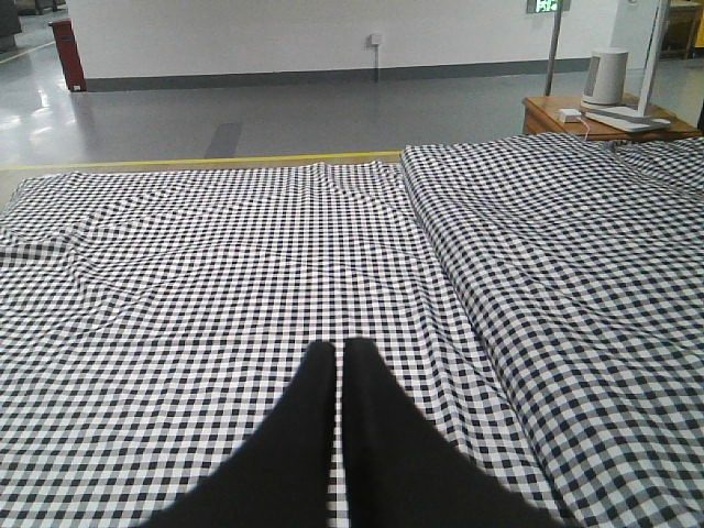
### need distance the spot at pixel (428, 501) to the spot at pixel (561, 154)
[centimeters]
Around 132.3 centimeters

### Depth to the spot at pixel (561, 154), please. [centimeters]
Around 126.6 centimeters

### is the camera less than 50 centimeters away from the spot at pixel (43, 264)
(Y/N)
N

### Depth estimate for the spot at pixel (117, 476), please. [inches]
Around 25.0 inches

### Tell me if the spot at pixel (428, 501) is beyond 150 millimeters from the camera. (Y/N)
N

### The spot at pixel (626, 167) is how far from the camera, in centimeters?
Around 119.1 centimeters

